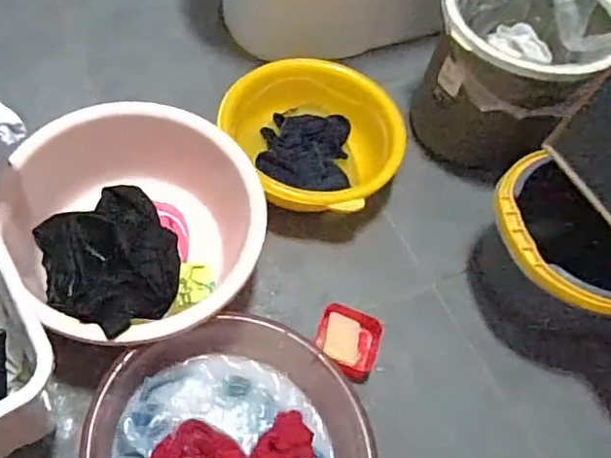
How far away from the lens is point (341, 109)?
107.9cm

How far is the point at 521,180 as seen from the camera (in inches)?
35.24

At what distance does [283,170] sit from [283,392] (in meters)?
0.403

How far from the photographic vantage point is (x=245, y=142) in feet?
3.421

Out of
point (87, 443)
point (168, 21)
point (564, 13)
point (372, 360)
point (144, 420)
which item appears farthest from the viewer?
point (168, 21)

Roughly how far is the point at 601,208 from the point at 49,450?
769 millimetres

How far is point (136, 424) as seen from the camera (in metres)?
0.732

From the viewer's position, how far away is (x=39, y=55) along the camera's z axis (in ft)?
3.879

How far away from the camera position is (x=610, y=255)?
0.815 m

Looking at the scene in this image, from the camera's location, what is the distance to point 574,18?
1002mm

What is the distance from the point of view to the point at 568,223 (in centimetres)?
85.4

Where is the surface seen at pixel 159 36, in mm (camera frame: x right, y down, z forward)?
(-324, -425, 1235)

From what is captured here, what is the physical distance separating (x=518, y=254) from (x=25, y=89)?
977mm

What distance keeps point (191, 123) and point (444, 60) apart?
41.6 cm

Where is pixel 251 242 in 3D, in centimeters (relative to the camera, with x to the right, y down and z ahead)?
(-7.9, 1.8, 80.2)

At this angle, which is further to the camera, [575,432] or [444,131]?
[444,131]

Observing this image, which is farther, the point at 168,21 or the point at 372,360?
the point at 168,21

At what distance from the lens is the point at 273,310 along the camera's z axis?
0.913m

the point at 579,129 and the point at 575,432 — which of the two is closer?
the point at 579,129

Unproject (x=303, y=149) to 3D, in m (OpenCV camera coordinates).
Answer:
(-0.013, -0.142, 1.059)

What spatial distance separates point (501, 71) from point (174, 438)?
698 millimetres

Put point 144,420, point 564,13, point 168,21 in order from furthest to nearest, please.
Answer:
point 168,21, point 564,13, point 144,420
